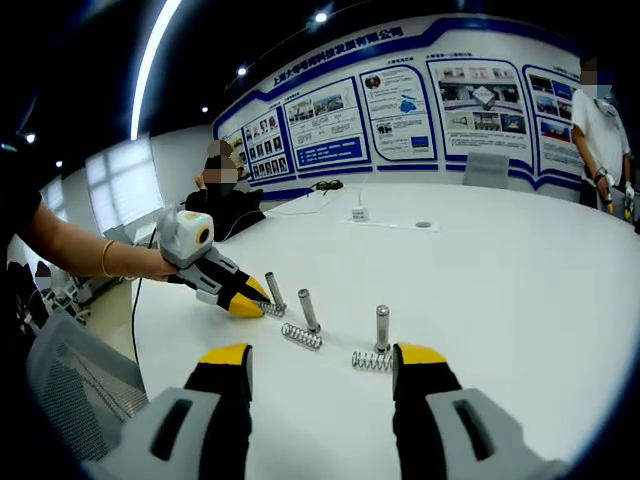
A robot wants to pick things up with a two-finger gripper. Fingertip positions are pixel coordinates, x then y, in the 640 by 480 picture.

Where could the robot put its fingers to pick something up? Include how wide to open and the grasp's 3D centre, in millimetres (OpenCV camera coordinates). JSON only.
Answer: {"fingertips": [[297, 321], [313, 303]], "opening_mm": 33, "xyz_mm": [-20, 74, 231]}

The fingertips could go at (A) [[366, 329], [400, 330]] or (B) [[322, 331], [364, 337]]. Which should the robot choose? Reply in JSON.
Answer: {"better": "A", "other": "misses"}

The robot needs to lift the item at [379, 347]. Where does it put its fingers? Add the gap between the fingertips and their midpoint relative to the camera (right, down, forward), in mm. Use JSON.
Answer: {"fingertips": [[353, 334], [411, 327]], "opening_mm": 57, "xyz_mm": [56, 80, 183]}

